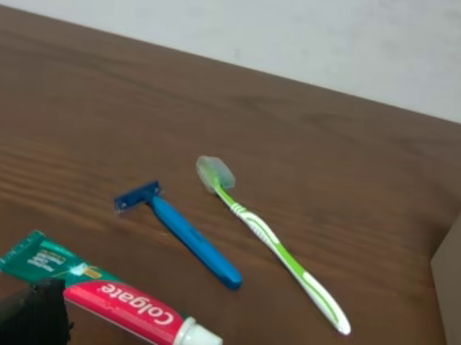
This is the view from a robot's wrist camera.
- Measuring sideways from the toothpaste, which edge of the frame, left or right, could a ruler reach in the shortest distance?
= left
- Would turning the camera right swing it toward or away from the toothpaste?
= away from
